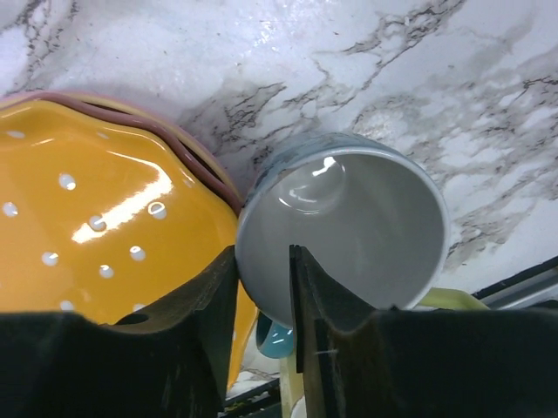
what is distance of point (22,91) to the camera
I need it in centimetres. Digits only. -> 19.6
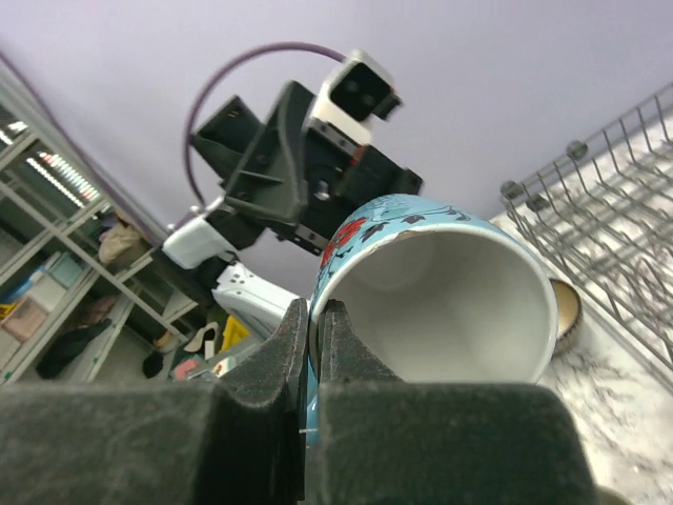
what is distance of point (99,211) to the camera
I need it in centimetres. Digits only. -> 253.6
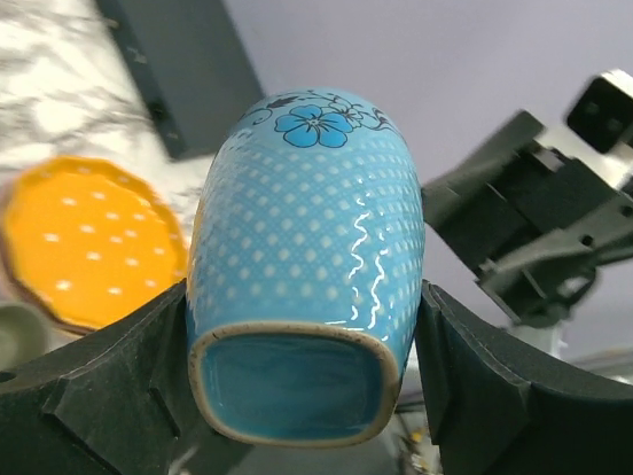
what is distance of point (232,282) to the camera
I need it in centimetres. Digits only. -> 10.6
